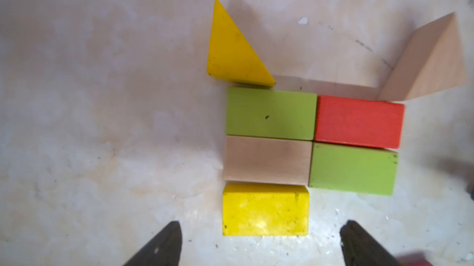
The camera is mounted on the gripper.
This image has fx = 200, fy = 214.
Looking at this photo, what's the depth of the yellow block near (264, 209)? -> approximately 136 mm
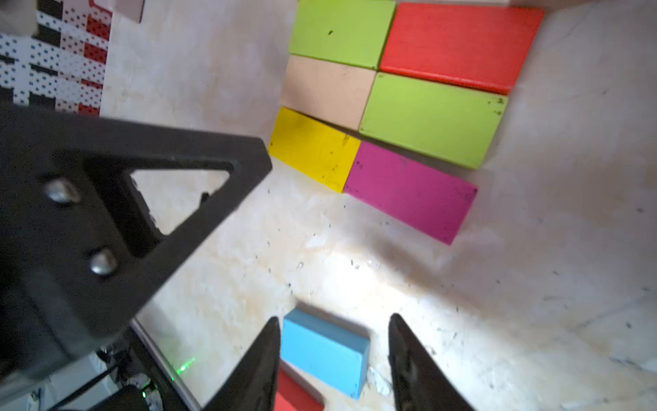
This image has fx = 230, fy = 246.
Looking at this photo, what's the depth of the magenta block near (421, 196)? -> approximately 112 mm
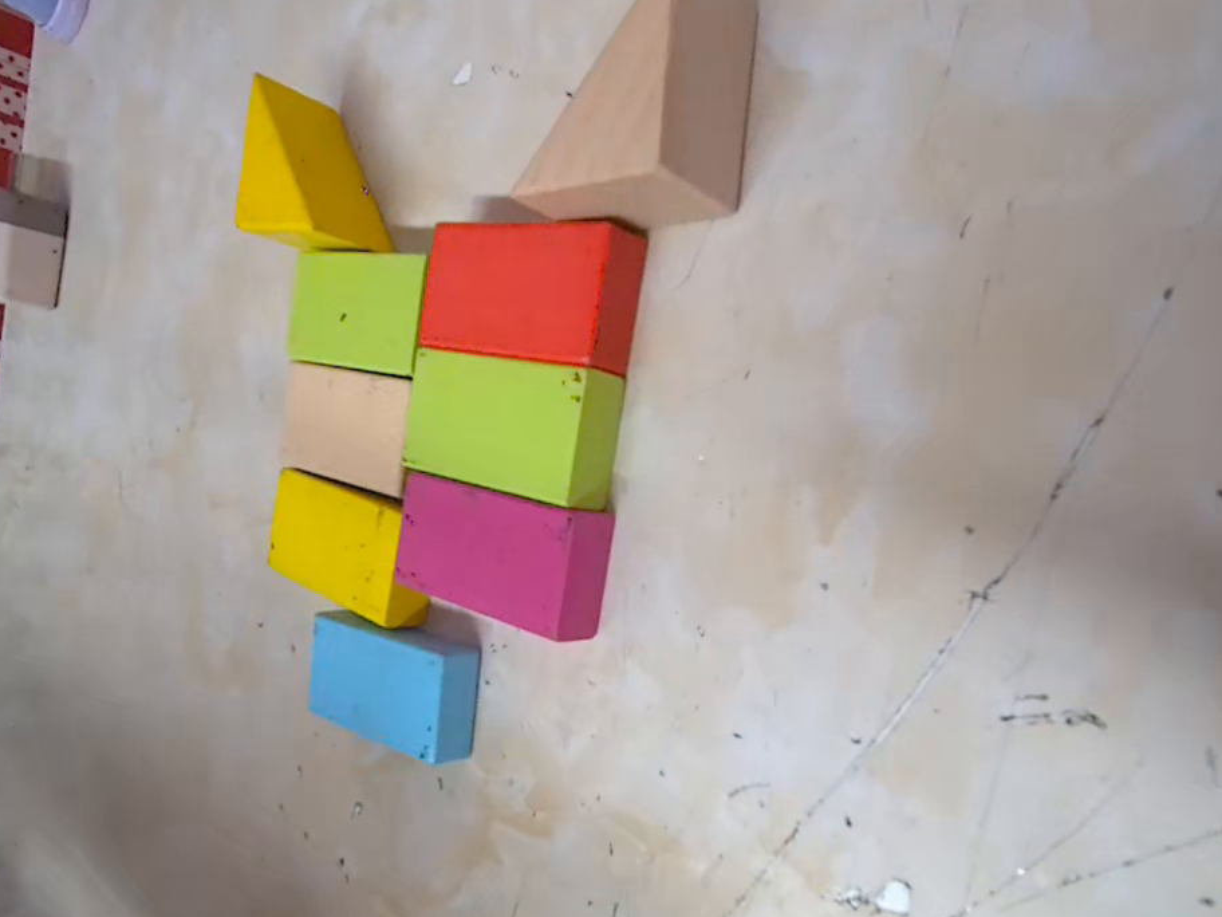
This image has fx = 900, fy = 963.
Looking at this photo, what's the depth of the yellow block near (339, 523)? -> approximately 259 mm
